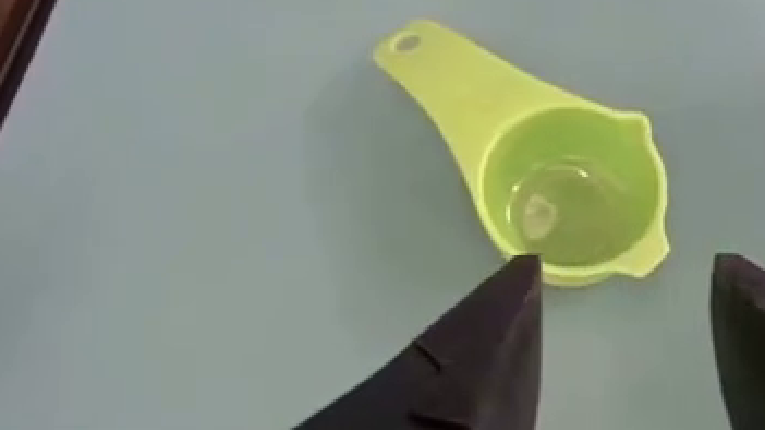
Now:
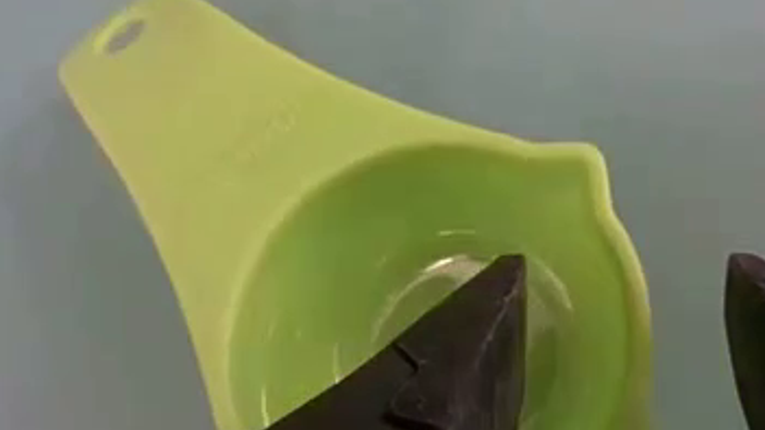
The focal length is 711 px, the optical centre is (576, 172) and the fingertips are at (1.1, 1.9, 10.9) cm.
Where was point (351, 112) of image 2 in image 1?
[528, 88]
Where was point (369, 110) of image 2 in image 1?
[537, 88]
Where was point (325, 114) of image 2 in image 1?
[516, 88]
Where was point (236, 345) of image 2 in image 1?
[484, 185]
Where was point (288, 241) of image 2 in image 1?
[503, 144]
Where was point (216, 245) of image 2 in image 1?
[471, 141]
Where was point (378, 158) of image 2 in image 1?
[544, 111]
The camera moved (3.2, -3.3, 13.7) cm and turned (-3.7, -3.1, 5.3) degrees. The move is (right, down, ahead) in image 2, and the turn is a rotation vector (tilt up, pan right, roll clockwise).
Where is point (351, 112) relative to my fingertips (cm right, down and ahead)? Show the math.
Same point in image 1: (528, 88)
Lens distortion: small
With the camera's turn undone = (528, 88) rotated by (3.7, 3.1, -5.3) degrees = (556, 44)
Shift in x = 556 - 351 = 205 px
Pixels from centre = 556 - 576 = -20 px
Depth = (focal length · move right - pixels from centre · move ahead) / shift = (711 · 3.2 - (-20) · 13.7) / 205 = (2275.2 - (-274)) / 205 = 2549.2 / 205 = 12.4 cm
Right of the camera = (x - centre x) · depth / focal length = (351 - 576) · 12.4 / 711 = -3.9 cm
Down from the camera = (y - centre y) · depth / focal length = (112 - 172) · 12.4 / 711 = -1.0 cm
From the fingertips = (right, down, depth) - fingertips = (-3.9, -1.0, 12.4) - (1.1, 1.9, 10.9) = (-5.0, -2.9, 1.5) cm
Would closing now pinch that exact spot? no
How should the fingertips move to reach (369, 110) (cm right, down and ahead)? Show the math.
Same point in image 1: (537, 88)
Lens distortion: small
With the camera's turn undone = (537, 88) rotated by (3.7, 3.1, -5.3) degrees = (565, 43)
Shift in x = 565 - 369 = 196 px
Pixels from centre = 565 - 576 = -11 px
Depth = (focal length · move right - pixels from centre · move ahead) / shift = (711 · 3.2 - (-11) · 13.7) / 196 = (2275.2 - (-150.7)) / 196 = 2425.9 / 196 = 12.4 cm
Right of the camera = (x - centre x) · depth / focal length = (369 - 576) · 12.4 / 711 = -3.6 cm
Down from the camera = (y - centre y) · depth / focal length = (110 - 172) · 12.4 / 711 = -1.1 cm
From the fingertips = (right, down, depth) - fingertips = (-3.6, -1.1, 12.4) - (1.1, 1.9, 10.9) = (-4.7, -3.0, 1.5) cm
Would closing now pinch that exact spot? no
